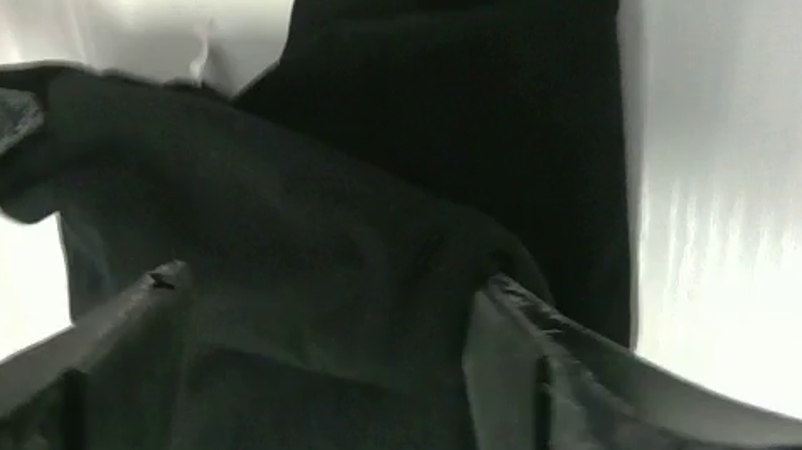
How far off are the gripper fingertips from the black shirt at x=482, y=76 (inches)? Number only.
2.4
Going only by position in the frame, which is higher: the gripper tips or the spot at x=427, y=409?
the gripper tips
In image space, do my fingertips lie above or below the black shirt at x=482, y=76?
below
